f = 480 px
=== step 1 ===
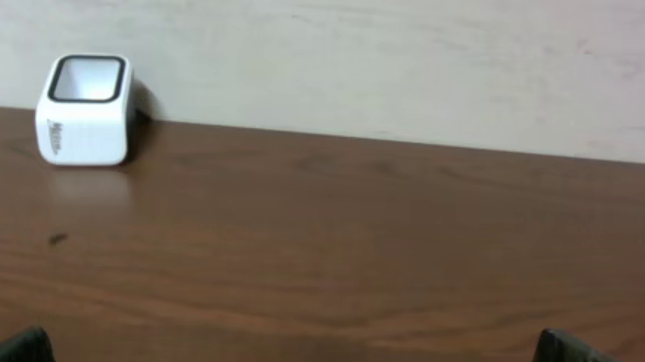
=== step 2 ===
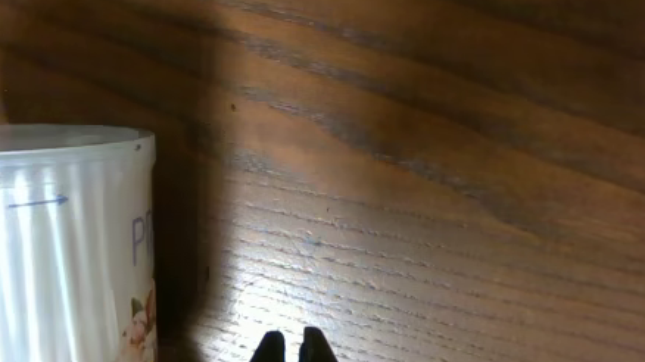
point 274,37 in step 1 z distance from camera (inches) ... 22.2
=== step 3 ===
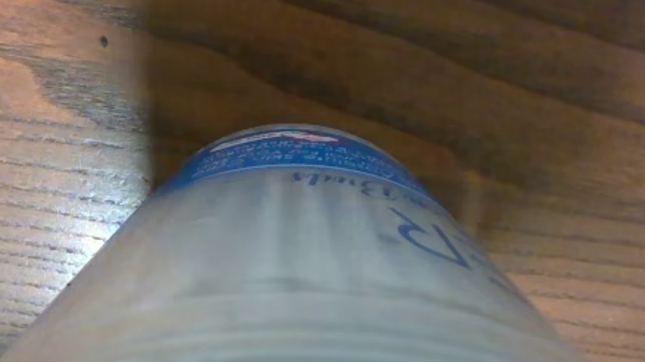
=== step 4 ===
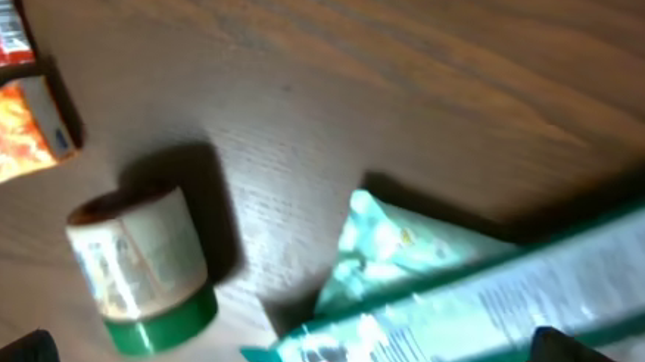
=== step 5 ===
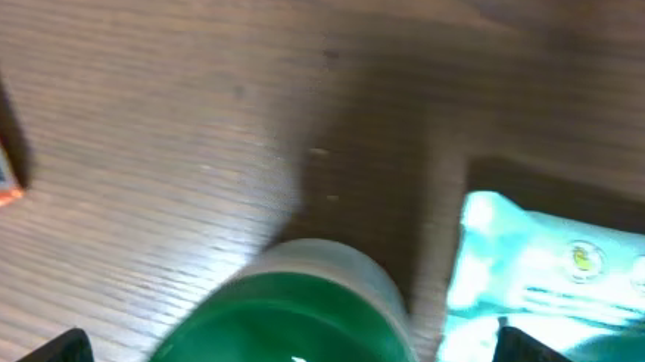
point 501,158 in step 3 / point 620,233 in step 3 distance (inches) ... 1.4
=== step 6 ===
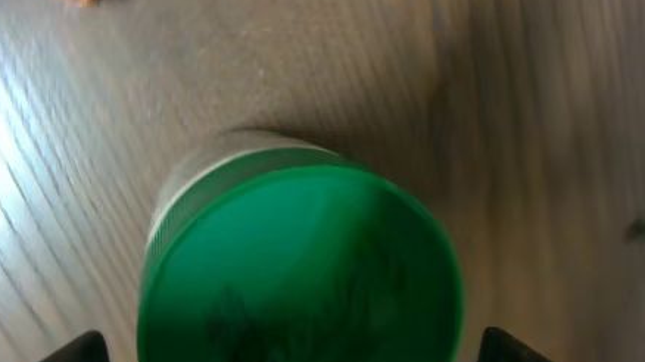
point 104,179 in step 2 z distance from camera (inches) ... 4.1
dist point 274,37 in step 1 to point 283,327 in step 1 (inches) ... 14.2
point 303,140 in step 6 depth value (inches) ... 6.8
